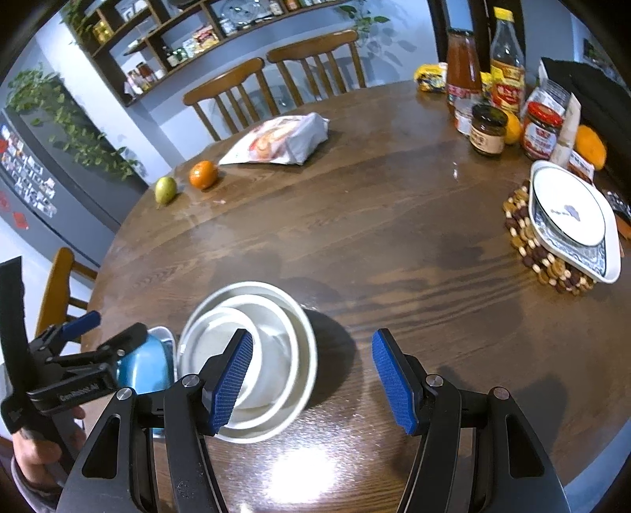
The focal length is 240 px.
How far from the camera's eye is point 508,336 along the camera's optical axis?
0.167 m

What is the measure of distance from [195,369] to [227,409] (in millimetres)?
128

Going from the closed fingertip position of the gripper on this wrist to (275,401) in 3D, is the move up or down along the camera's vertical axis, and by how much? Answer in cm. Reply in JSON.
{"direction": "down", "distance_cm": 6.3}

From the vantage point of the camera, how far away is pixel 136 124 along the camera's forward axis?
89.9 centimetres

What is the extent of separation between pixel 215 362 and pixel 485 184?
351mm

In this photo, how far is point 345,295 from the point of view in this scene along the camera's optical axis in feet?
0.801

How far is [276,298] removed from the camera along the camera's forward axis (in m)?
0.202

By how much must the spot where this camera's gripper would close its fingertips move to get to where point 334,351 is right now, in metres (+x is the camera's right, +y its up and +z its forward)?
(0.019, -0.040, 0.090)

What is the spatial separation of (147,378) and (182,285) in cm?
15.0

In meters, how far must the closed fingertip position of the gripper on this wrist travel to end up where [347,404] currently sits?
0.106

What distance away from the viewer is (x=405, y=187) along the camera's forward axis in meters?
0.288

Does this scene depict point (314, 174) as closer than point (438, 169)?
No

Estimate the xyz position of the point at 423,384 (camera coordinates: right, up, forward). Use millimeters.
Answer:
(40, -41, 74)

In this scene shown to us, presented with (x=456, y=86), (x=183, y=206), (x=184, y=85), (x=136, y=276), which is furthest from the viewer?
(x=184, y=85)

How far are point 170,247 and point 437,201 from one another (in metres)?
0.437

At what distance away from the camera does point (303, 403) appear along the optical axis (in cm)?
15.0

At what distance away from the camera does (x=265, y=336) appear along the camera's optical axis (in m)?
0.180

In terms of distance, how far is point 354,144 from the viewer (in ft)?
1.205

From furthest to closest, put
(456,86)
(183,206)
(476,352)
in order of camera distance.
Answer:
1. (183,206)
2. (456,86)
3. (476,352)

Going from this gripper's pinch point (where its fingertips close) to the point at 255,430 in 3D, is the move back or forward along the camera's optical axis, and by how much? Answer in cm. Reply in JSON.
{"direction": "forward", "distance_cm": 1.9}

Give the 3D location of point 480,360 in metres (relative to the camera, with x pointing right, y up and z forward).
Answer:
(0.149, -0.080, 0.169)

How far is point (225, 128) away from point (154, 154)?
45.9cm

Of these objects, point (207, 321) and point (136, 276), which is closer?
point (207, 321)

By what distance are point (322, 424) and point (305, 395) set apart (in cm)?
6.4

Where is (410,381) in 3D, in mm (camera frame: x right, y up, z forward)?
(35, -40, 76)

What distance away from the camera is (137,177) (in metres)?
1.178
